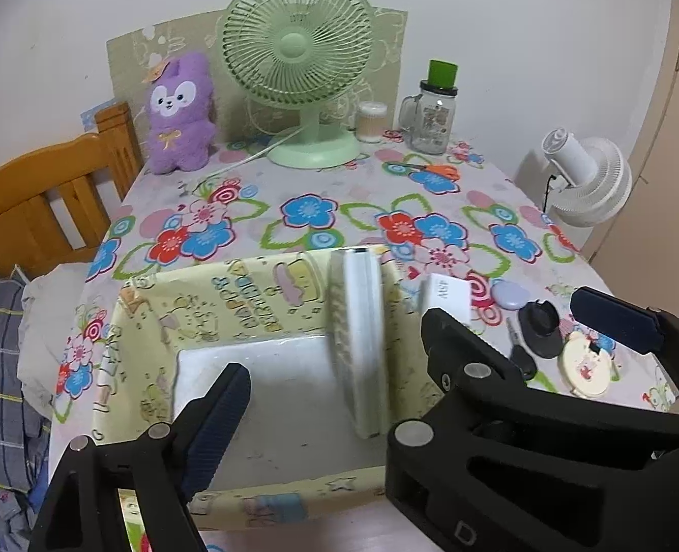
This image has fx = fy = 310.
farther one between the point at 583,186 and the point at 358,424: point at 583,186
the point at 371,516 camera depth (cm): 17.3
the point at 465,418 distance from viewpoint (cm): 6.0
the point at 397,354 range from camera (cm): 18.8
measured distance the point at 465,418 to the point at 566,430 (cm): 2.4
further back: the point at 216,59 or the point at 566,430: point at 216,59
